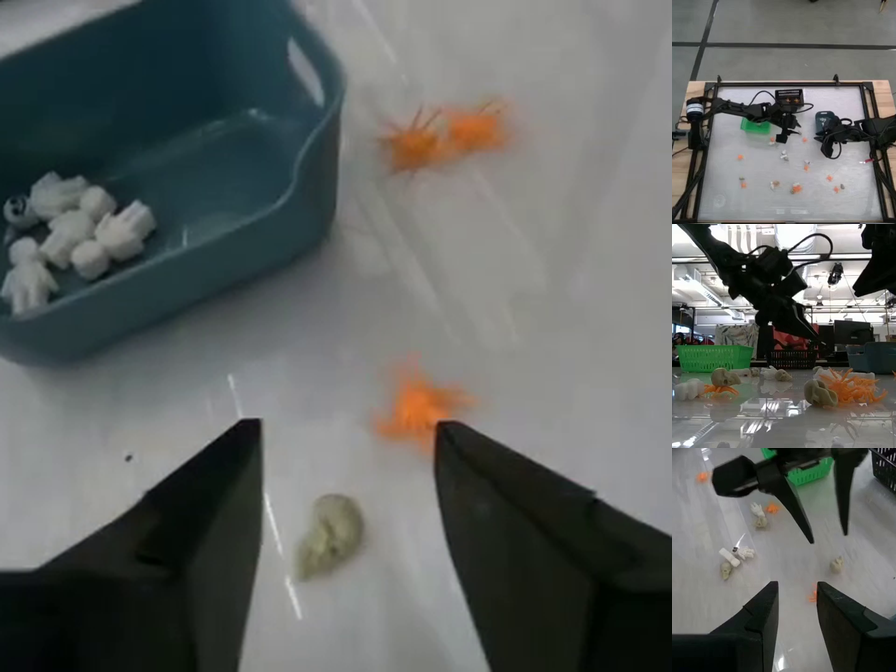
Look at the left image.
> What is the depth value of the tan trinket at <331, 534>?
Estimated at 0.16 m.
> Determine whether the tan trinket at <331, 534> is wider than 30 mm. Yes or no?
no
